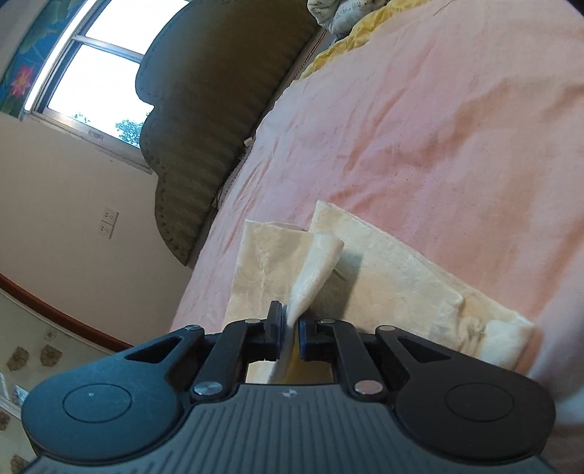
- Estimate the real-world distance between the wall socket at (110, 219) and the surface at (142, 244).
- 25 centimeters
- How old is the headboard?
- I can't tell its age from a photo.
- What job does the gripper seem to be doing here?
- It seems to be handling or folding a piece of cloth on a bed.
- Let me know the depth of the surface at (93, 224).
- 128 centimeters
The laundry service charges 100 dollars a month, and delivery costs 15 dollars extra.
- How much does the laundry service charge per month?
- 100 dollars
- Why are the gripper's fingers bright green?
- The gripper's fingers are actually black, not green.
